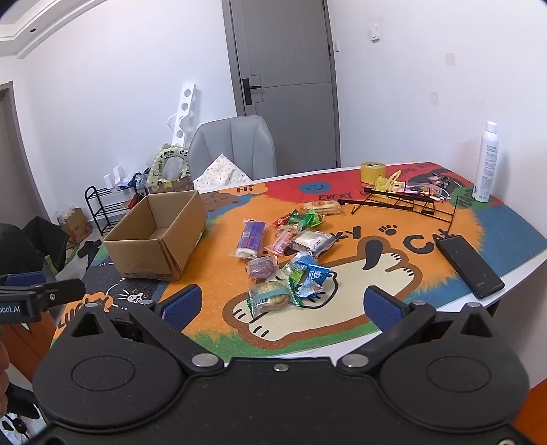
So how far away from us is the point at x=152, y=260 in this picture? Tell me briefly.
Looking through the camera, the point at x=152, y=260 is about 429 millimeters away.
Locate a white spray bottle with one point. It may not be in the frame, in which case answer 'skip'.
x=487, y=161
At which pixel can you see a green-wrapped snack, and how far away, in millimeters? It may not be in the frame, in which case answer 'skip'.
x=270, y=300, 376 millimeters
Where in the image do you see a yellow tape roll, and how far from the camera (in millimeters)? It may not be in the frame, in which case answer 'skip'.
x=373, y=171, 712 millimeters
